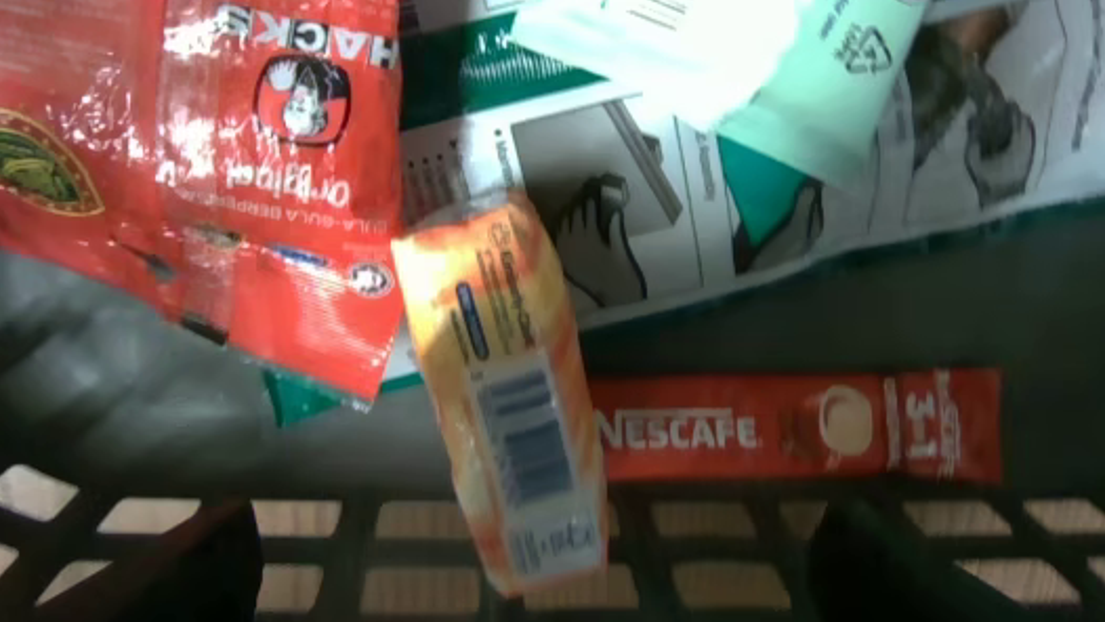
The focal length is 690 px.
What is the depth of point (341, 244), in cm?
12.7
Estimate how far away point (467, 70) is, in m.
0.14
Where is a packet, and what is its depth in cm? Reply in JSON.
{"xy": [480, 274], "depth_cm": 10.9}
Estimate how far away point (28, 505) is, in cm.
15.4
